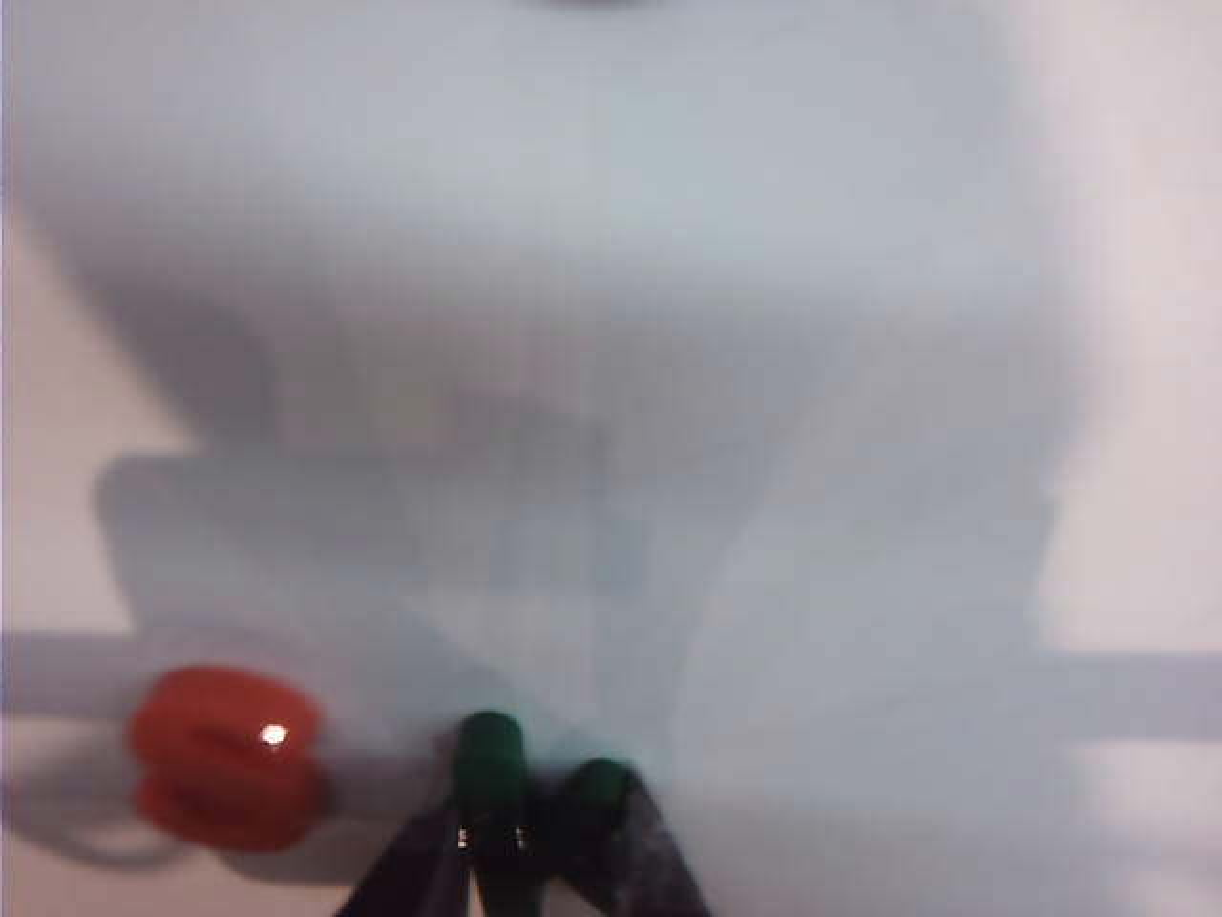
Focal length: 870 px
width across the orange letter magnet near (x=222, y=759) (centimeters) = 2.0
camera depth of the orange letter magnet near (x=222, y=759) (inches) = 3.6
